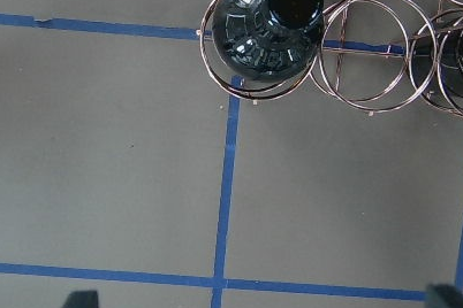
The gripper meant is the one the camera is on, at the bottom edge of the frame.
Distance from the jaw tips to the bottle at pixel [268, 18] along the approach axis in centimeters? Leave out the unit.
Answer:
9.3
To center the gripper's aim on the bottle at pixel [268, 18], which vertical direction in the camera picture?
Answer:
up
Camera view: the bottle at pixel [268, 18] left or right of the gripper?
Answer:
right
